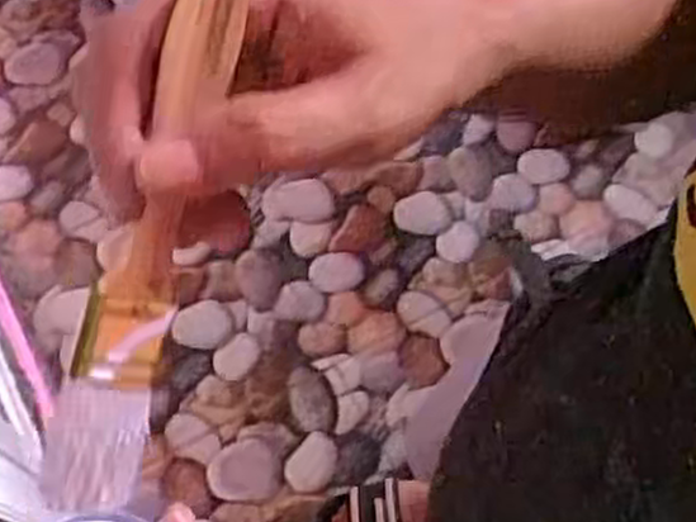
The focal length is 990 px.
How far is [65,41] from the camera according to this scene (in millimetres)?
1768

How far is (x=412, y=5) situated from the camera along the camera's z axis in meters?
0.296

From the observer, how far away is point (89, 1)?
1.801 metres

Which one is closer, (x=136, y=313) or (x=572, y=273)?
(x=136, y=313)

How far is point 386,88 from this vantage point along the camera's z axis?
0.875 ft

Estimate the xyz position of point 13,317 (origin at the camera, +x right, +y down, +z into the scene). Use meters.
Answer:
(-0.498, 0.084, 1.465)

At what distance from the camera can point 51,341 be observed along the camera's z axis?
1563mm

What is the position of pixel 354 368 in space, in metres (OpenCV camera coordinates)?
(0.009, 0.164, 1.538)

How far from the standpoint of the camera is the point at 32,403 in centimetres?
134.5

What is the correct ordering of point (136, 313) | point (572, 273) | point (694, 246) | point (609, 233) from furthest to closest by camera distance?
point (609, 233)
point (572, 273)
point (694, 246)
point (136, 313)

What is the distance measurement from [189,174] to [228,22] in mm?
40

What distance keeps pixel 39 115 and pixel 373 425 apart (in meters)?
0.792

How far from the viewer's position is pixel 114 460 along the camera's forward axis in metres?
0.289

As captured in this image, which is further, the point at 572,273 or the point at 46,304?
the point at 46,304

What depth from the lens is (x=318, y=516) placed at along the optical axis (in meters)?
1.444

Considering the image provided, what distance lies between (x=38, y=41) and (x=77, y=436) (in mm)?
1615

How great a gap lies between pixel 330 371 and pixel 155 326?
128.0 cm

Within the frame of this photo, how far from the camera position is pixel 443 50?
0.296 meters

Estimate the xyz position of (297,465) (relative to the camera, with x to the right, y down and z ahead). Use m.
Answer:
(-0.076, 0.304, 1.494)

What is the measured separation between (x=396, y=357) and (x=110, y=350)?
1.274m

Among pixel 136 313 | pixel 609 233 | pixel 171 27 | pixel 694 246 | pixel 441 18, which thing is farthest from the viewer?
pixel 609 233

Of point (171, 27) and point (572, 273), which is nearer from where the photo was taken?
point (171, 27)

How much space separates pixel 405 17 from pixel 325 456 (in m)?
1.277
